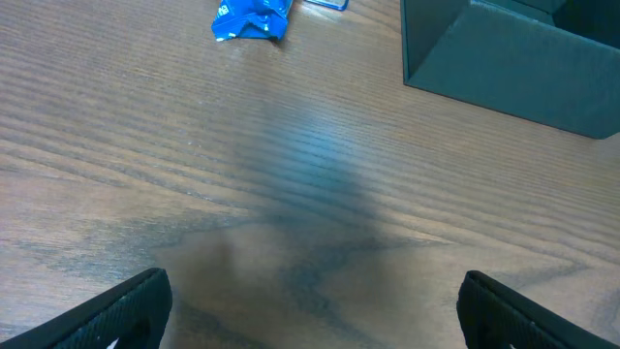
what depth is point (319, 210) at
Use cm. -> 19.2 centimeters
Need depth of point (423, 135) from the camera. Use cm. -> 23.8 centimeters
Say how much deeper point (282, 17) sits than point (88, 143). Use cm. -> 5.8 centimeters
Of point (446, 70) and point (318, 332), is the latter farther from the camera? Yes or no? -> no
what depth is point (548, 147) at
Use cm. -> 26.7 centimeters
